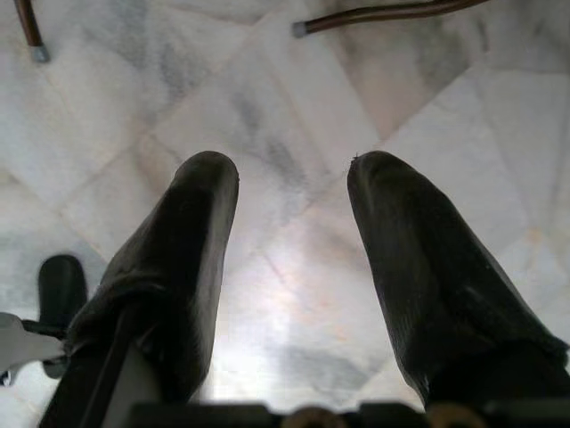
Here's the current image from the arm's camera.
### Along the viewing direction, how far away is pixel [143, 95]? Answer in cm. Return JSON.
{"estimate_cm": 60.7}

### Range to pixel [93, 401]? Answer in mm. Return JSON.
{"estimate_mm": 65}

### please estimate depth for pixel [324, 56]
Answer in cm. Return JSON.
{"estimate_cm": 65.9}

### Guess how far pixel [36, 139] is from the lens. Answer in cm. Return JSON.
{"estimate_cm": 58.2}

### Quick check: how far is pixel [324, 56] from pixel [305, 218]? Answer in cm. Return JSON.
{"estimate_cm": 30.3}

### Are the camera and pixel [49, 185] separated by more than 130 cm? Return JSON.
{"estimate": false}

